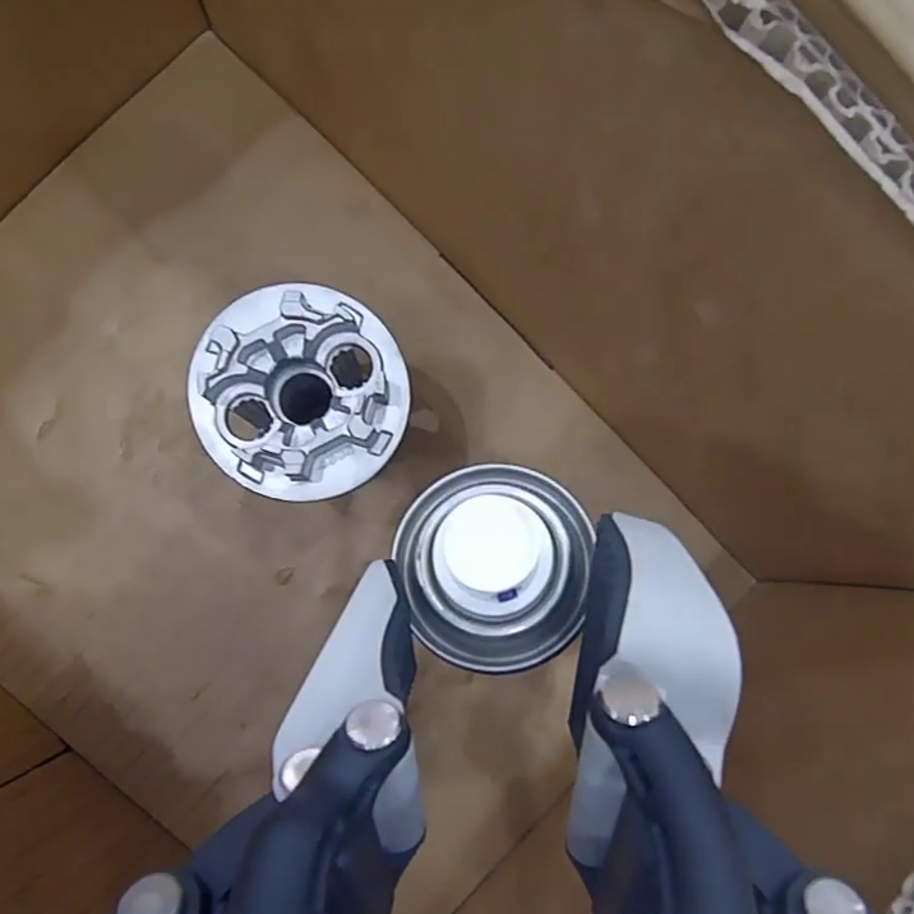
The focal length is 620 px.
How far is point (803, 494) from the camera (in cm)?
16.6
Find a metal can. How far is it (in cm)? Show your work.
Pixel: (490, 550)
Edges: (477, 670), (502, 464)
Span in pixels = √((502 − 477)² + (670 − 464)²) = 208 px
True span ≈ 4.0 cm
Depth = focal length × true span ÷ span in pixels = 620 × 4.0 ÷ 208 = 11.9 cm
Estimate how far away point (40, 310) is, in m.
0.205
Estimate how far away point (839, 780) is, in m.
0.137
